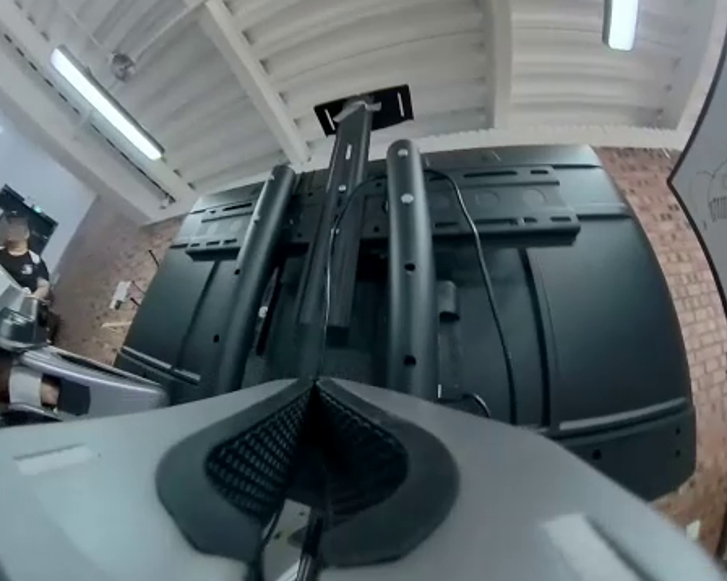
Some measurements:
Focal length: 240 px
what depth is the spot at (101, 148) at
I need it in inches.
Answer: 52.8 inches or so.
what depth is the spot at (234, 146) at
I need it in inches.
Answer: 67.9 inches or so.
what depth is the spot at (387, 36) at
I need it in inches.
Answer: 39.8 inches or so.
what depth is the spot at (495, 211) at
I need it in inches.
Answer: 11.8 inches or so.
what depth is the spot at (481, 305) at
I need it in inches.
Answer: 12.5 inches or so.
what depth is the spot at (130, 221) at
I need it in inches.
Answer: 82.8 inches or so.
